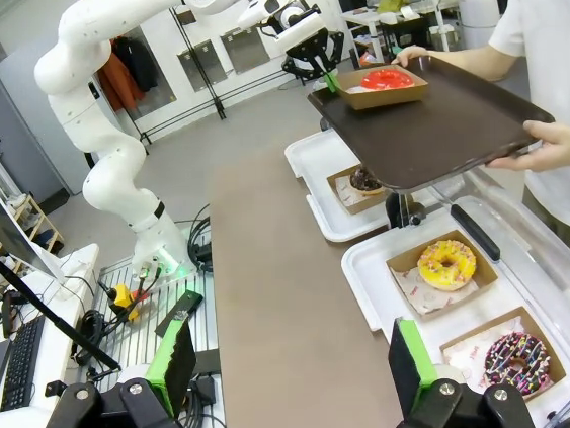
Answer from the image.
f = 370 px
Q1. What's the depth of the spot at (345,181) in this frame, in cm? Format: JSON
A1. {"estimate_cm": 84.0}

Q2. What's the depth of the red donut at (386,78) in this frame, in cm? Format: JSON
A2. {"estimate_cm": 61.1}

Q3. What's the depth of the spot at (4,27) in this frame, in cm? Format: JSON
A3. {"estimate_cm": 298.6}

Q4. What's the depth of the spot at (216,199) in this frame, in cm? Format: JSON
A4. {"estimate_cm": 101.6}

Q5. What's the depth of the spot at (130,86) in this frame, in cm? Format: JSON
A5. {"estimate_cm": 384.0}

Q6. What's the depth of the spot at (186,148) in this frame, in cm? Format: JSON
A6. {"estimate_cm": 371.2}

